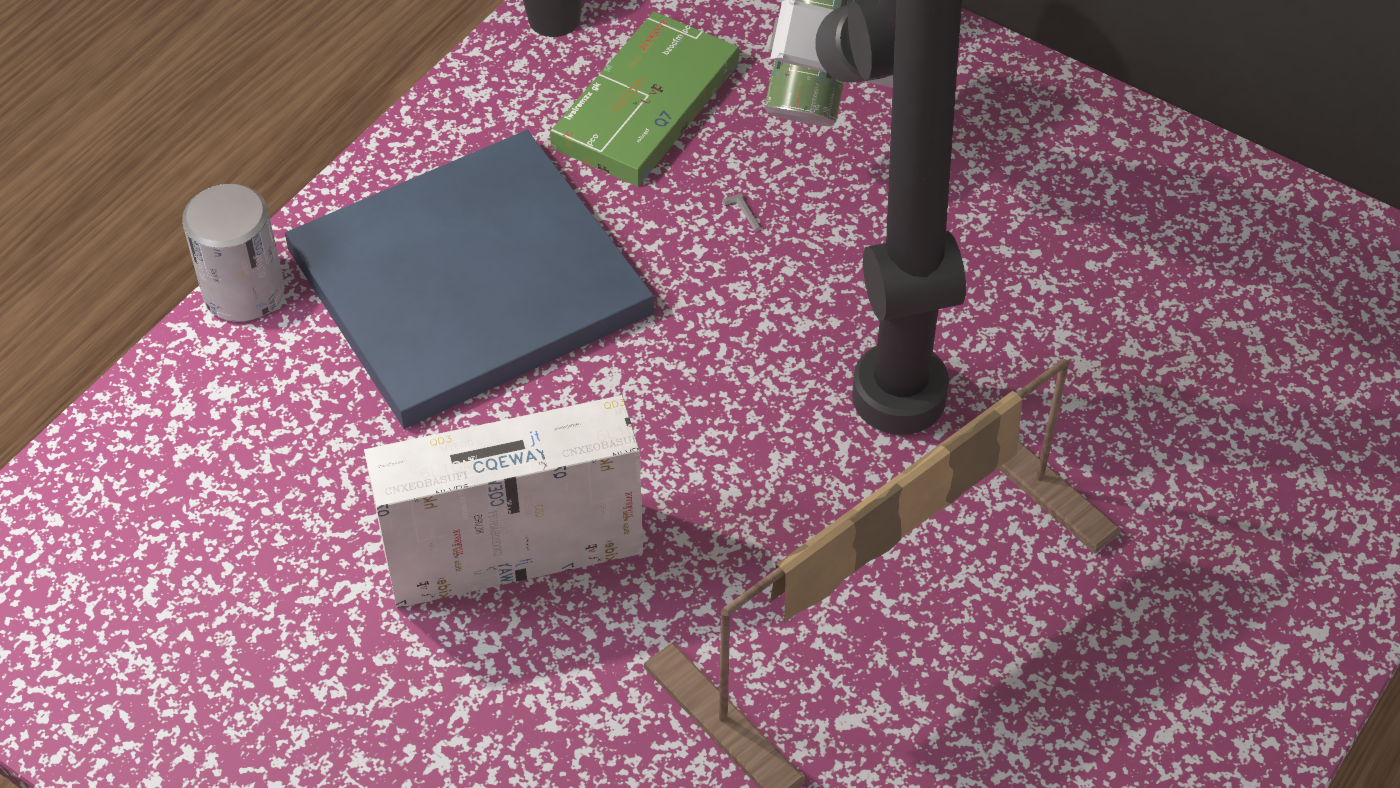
The can at <234, 252> and the hex key at <744, 208>: distance, in metres?
Answer:
About 0.47 metres.
Distance from pixel <118, 203> to the box at <644, 98>, in metres?
Answer:
About 1.27 metres.
Could you work out the distance between pixel <392, 551> and pixel <1019, 298>, in metres?
Answer:
About 0.63 metres.
Distance of the can at <234, 252> from the lens, in metres?
Answer:
About 1.96 metres.
please estimate depth for pixel <603, 124>
In metres, please.
Answer:
About 2.15 metres.
Can you tell how far the hex key at <744, 208> is from the camera, in metres?
Answer:
About 2.11 metres.
